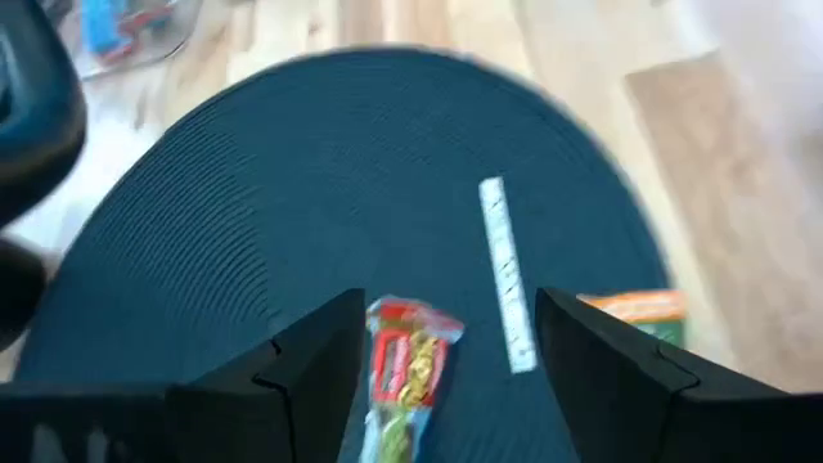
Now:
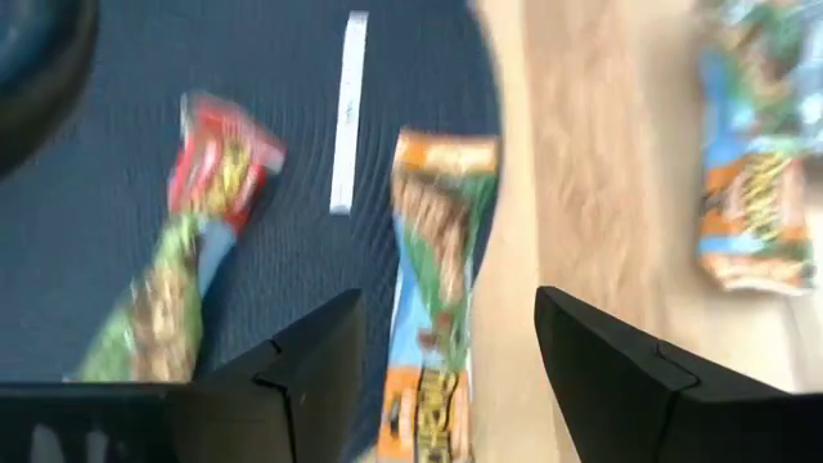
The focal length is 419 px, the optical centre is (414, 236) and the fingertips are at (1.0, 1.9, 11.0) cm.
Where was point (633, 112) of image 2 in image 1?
[805, 219]
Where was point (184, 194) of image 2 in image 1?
[382, 396]
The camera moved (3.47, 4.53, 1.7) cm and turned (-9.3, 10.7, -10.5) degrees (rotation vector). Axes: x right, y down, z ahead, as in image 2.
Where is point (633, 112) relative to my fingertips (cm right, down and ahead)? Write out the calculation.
In image 1: (805, 219)
Lens distortion: small
Corrected for the turn = (805, 219) rotated by (9.3, -10.7, 10.5) degrees = (684, 213)
Disparity in y = 213 - 112 = 101 px
Pixels from centre = 213 - 236 = -23 px
Depth = (focal length * move down - pixels from centre * move ahead) / disparity = (419 * 4.53 - (-23) * 1.7) / 101 = (1898.07 - (-39.1)) / 101 = 1937.17 / 101 = 19.2 cm
Right of the camera ~ 10.2 cm
Down from the camera ~ -5.7 cm
From the fingertips = (right, down, depth) - fingertips = (10.2, -5.7, 19.2) - (1.0, 1.9, 11.0) = (9.2, -7.6, 8.2) cm
If I closed now, would that point be between the fingertips? no
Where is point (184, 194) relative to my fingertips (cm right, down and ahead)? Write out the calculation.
In image 1: (382, 396)
Lens distortion: small
Corrected for the turn = (382, 396) rotated by (9.3, -10.7, 10.5) degrees = (282, 311)
Disparity in y = 311 - 194 = 117 px
Pixels from centre = 311 - 236 = 75 px
Depth = (focal length * move down - pixels from centre * move ahead) / disparity = (419 * 4.53 - 75 * 1.7) / 117 = (1898.07 - 127.5) / 117 = 1770.57 / 117 = 15.1 cm
Right of the camera = (x - centre x) * depth / focal length = (184 - 414) * 15.1 / 419 = -8.3 cm
Down from the camera = (y - centre y) * depth / focal length = (194 - 236) * 15.1 / 419 = -1.5 cm
From the fingertips = (right, down, depth) - fingertips = (-8.3, -1.5, 15.1) - (1.0, 1.9, 11.0) = (-9.3, -3.4, 4.1) cm
If I closed now, would that point be between the fingertips? no
